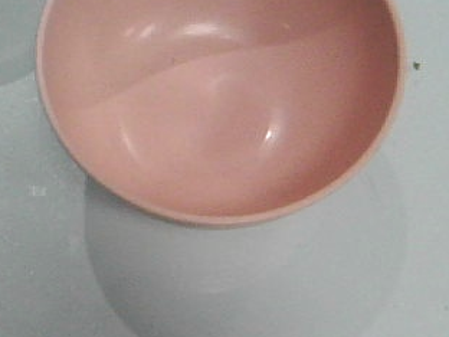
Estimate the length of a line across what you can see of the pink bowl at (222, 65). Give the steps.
True size ≈ 14.0 cm
Edges: (38, 66), (403, 66)
Size in pixels = 403 − 38 = 365 px
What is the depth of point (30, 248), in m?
0.30
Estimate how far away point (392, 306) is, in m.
0.29
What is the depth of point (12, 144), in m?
0.32
